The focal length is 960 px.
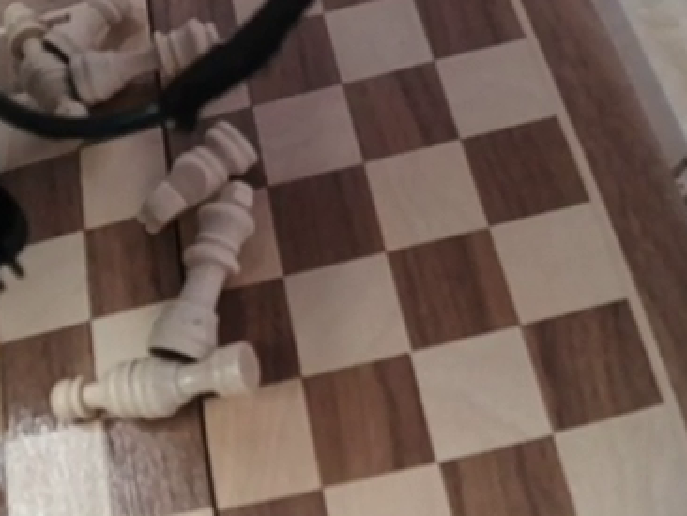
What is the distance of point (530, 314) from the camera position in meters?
0.256

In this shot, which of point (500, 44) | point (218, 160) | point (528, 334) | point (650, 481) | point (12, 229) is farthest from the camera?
point (500, 44)

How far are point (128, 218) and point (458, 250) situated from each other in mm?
100

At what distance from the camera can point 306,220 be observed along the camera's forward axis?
27.7cm

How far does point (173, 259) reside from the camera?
277mm

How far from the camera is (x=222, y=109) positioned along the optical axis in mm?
299

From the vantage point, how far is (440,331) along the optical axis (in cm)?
25.7

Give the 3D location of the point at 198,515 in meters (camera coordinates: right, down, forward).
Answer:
(-0.037, 0.067, 0.243)

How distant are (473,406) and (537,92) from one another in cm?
10.0

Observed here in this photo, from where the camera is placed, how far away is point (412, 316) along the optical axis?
10.24 inches

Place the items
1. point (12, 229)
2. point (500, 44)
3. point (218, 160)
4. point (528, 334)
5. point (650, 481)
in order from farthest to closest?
point (500, 44) → point (218, 160) → point (528, 334) → point (650, 481) → point (12, 229)

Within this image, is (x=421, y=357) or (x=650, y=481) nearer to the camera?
(x=650, y=481)

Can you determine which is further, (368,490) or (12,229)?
(368,490)

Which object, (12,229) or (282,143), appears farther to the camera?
(282,143)

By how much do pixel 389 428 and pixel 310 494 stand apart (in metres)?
0.026

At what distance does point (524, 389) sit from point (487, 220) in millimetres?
50

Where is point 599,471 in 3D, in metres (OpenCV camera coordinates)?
(0.064, 0.053, 0.234)

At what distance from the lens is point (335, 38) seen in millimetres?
306

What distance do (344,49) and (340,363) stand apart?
0.106 m

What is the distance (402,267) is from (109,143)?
0.343 ft

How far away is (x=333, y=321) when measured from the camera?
262 mm

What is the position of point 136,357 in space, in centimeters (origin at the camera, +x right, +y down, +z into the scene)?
(-5.8, 2.8, 26.5)

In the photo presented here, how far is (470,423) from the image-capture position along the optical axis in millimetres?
244
